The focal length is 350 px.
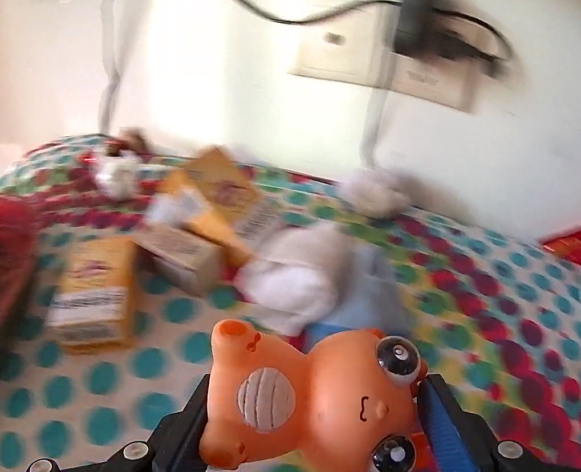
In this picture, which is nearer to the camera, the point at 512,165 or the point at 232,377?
the point at 232,377

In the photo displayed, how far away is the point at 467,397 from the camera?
0.609 ft

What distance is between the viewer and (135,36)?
1.115ft

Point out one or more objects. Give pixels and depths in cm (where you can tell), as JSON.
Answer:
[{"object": "polka-dot cover", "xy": [94, 415]}, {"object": "orange toy", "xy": [312, 405], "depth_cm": 8.8}]

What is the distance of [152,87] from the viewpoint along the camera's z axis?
0.375 meters

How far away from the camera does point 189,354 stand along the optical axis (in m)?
0.211

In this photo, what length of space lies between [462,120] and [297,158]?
175 millimetres

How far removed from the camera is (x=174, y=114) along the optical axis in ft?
1.277

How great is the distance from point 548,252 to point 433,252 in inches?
5.84

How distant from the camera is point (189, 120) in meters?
0.389

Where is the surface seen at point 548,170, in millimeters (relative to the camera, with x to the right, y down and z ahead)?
(250, -76, 274)

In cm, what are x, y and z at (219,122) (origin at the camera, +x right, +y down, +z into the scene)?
(-8.2, -13.0, 38.0)

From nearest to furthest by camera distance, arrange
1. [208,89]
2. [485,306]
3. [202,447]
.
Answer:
[202,447], [485,306], [208,89]

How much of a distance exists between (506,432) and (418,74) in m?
0.291

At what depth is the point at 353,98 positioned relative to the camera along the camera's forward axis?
0.312 m

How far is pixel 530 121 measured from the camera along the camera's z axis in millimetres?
260

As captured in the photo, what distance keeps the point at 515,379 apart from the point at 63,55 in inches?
24.98

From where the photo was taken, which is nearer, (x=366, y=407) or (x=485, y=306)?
(x=366, y=407)
